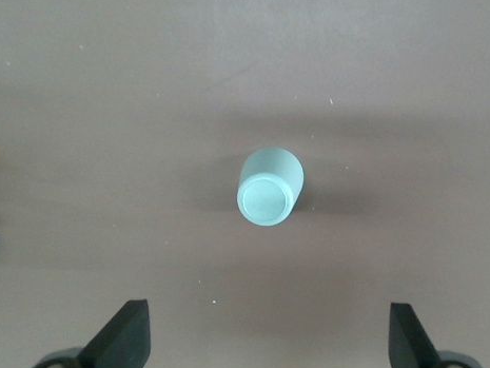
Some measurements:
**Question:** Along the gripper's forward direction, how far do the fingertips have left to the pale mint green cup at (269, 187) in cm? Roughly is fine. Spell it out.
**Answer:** Twenty-four centimetres.

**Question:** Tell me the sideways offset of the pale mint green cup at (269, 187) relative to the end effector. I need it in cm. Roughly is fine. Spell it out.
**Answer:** Left two centimetres.

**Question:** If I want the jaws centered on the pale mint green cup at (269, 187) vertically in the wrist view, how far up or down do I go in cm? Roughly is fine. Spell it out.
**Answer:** Up one centimetre.

